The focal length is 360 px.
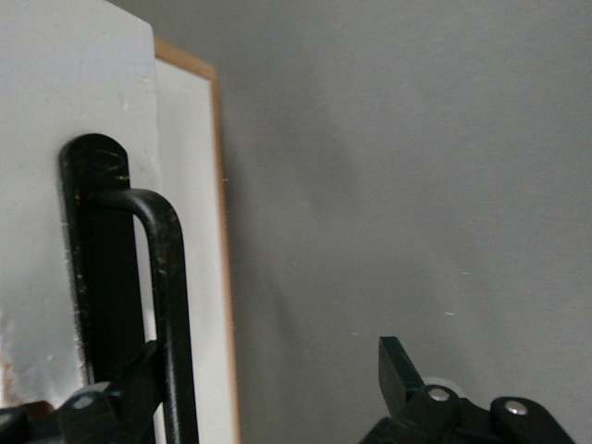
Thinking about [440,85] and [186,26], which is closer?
[440,85]

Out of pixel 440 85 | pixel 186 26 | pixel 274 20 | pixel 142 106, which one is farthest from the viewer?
pixel 186 26

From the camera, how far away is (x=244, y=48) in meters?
0.278

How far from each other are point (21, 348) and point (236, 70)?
0.768ft

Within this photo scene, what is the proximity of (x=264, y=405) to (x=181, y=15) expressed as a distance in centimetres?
34.2

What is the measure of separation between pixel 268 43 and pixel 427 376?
11.03 inches

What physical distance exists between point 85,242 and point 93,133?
0.136ft

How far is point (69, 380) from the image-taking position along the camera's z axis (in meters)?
0.136

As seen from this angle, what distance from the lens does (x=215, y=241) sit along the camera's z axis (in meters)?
0.292

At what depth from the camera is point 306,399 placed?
307mm

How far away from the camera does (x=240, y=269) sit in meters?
0.309

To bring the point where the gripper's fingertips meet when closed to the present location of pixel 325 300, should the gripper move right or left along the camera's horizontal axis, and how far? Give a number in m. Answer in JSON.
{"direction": "right", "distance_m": 0.031}

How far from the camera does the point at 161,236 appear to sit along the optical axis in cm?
11.9

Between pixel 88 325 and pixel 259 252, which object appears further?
pixel 259 252

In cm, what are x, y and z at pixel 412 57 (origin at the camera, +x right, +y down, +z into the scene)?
(7.7, -11.4, 24.2)

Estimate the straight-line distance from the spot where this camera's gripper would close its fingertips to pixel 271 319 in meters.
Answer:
0.144

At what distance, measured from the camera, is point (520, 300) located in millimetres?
244

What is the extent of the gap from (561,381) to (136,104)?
0.310 meters

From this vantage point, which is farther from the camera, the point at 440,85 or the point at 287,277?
the point at 287,277

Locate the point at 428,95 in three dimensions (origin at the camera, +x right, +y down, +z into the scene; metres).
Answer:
(0.088, -0.089, 0.243)

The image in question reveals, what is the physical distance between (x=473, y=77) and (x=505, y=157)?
0.057 meters

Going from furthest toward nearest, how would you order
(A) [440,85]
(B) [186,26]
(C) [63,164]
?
(B) [186,26], (A) [440,85], (C) [63,164]

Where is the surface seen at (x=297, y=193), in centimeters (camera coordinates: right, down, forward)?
(-0.1, -2.5, 28.2)

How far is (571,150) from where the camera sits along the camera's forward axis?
22.2 centimetres

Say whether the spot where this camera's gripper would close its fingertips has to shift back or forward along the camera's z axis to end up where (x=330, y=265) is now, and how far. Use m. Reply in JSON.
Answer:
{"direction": "forward", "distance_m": 0.118}

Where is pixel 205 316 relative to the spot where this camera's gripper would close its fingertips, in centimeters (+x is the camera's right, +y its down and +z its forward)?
(-6.2, 0.9, 11.6)

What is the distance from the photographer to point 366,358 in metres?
0.285
